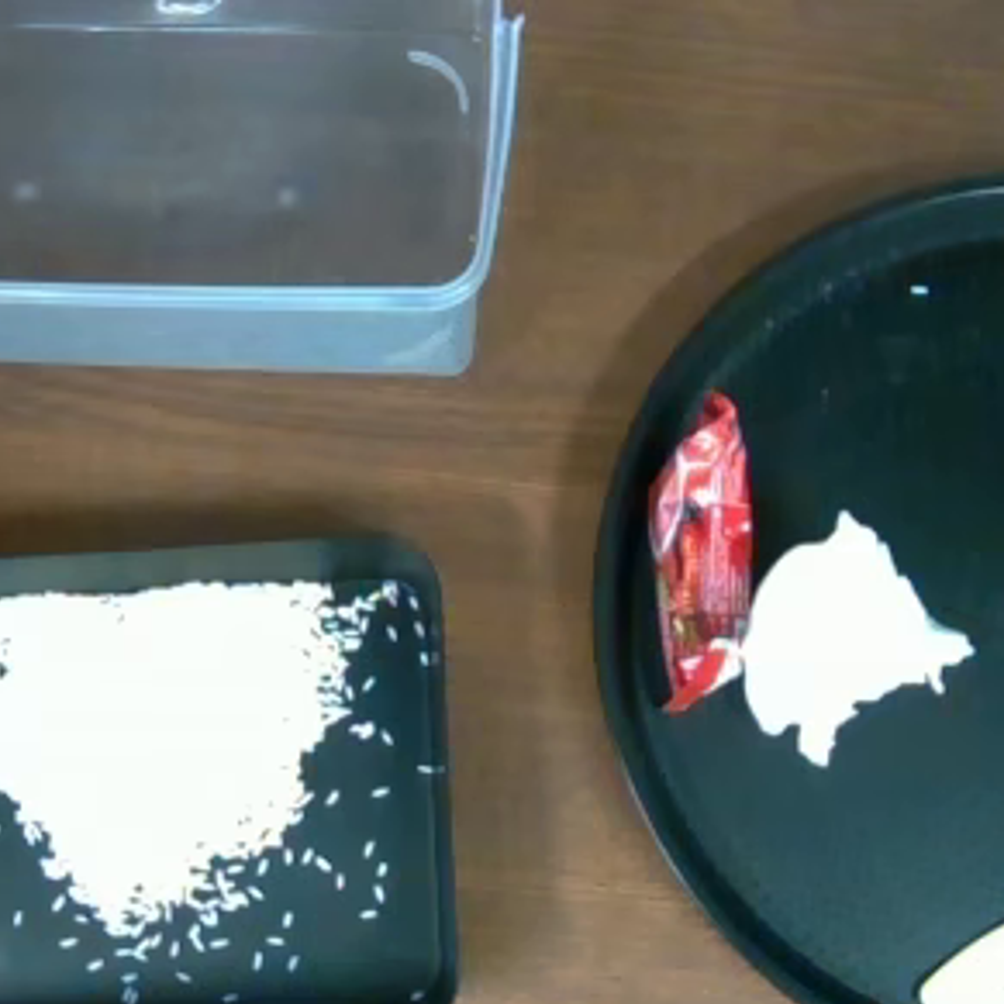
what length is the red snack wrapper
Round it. 10cm
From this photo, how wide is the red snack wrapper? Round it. 4cm
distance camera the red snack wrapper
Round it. 42cm
